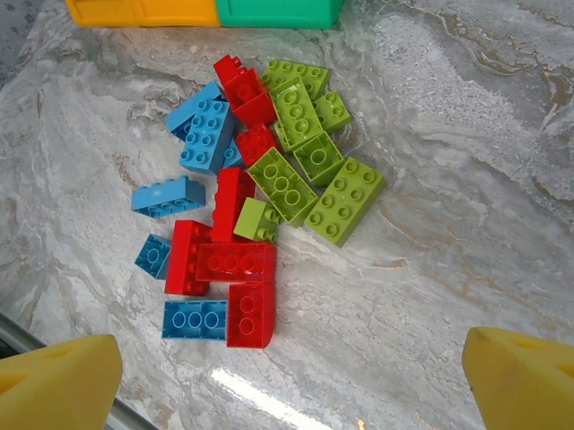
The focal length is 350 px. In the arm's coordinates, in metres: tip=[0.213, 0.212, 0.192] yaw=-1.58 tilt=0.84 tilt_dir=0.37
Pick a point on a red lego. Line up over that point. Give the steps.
Red lego: pixel (252, 300)
Spot straight below the gripper: (388, 336)
Error right in the image ≈ -0.099 m
Error up in the image ≈ 0.028 m
Image right, in the arm's axes = (cos(yaw), sin(yaw)) = (cos(-1.58), sin(-1.58)) = (-0.009, -1.000)
Image up, in the arm's axes = (-sin(yaw), cos(yaw)) = (1.000, -0.009)
Move = error right × image right + error up × image up = -0.099 × (-0.009, -1.000) + 0.028 × (1.000, -0.009) = (0.029, 0.099) m
Goal = tip + move = (0.213, 0.212) + (0.029, 0.099) = (0.242, 0.311) m
Length of the move = √(0.029² + 0.099²) = 0.103 m
Lined up already (within 0.02 m)? 0.103 ≥ 0.02, so no
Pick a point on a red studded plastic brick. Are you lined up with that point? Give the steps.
Red studded plastic brick: pixel (236, 185)
Spot straight below the gripper: (388, 336)
Error right in the image ≈ -0.106 m
Error up in the image ≈ 0.121 m
Image right, in the arm's axes = (cos(yaw), sin(yaw)) = (cos(-1.58), sin(-1.58)) = (-0.009, -1.000)
Image up, in the arm's axes = (-sin(yaw), cos(yaw)) = (1.000, -0.009)
Move = error right × image right + error up × image up = -0.106 × (-0.009, -1.000) + 0.121 × (1.000, -0.009) = (0.122, 0.105) m
Goal = tip + move = (0.213, 0.212) + (0.122, 0.105) = (0.335, 0.317) m
Length of the move = √(0.122² + 0.105²) = 0.161 m
Lined up (within 0.02 m)? 0.161 ≥ 0.02, so no
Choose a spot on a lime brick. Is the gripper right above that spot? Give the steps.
Lime brick: pixel (357, 184)
Spot straight below the gripper: (388, 336)
Error right in the image ≈ -0.008 m
Error up in the image ≈ 0.110 m
Image right, in the arm's axes = (cos(yaw), sin(yaw)) = (cos(-1.58), sin(-1.58)) = (-0.009, -1.000)
Image up, in the arm's axes = (-sin(yaw), cos(yaw)) = (1.000, -0.009)
Move = error right × image right + error up × image up = -0.008 × (-0.009, -1.000) + 0.110 × (1.000, -0.009) = (0.110, 0.007) m
Goal = tip + move = (0.213, 0.212) + (0.110, 0.007) = (0.323, 0.219) m
Length of the move = √(0.110² + 0.007²) = 0.110 m
Lined up (within 0.02 m)? 0.110 ≥ 0.02, so no
